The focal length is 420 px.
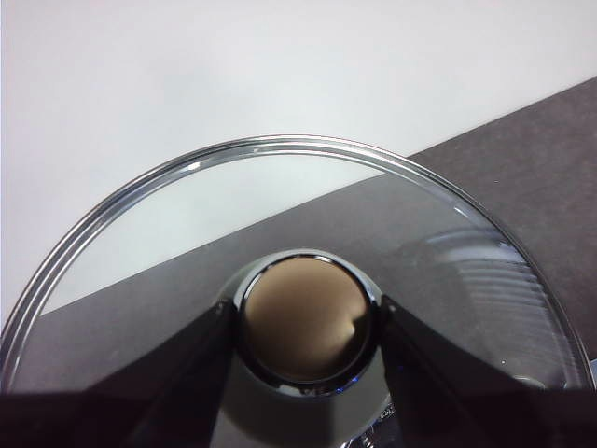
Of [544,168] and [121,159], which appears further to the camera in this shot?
[544,168]

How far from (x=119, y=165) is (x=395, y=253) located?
0.439 metres

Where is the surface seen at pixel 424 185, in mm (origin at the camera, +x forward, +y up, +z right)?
(210, 19, 59)

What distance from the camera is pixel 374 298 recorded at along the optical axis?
0.123 meters

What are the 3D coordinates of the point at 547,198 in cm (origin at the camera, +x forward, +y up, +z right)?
(71.9, 4.4, 40.7)

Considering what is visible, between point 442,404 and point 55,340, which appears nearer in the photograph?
point 442,404

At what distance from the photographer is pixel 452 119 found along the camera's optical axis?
31.32 inches

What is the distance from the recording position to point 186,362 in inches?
3.60

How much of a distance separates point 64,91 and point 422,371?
0.667m

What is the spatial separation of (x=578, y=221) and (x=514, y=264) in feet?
1.929

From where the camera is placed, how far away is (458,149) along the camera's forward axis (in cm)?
83.5

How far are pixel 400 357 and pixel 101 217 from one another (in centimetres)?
14.1

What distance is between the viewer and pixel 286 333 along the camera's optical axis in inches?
4.59

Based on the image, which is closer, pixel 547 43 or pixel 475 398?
pixel 475 398

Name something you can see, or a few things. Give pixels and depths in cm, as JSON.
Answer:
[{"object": "lid", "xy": [168, 233], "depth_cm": 65.3}]

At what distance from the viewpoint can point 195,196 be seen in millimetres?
642

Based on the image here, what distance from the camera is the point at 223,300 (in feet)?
0.450

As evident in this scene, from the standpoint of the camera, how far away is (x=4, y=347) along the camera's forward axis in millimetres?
171
